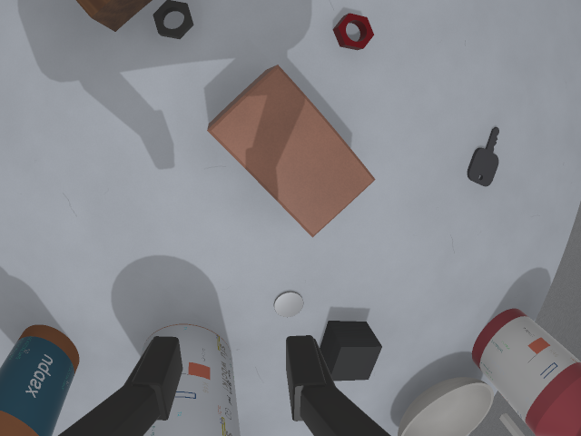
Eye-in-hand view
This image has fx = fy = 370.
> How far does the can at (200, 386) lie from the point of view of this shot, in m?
That's 0.184 m.
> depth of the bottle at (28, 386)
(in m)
Estimated at 0.165 m.
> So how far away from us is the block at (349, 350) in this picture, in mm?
The camera is 234 mm from the block at (349, 350).
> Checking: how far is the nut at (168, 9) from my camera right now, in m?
0.167 m or so.
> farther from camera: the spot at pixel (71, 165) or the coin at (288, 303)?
the coin at (288, 303)
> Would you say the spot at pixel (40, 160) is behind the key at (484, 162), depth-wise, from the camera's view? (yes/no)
No.
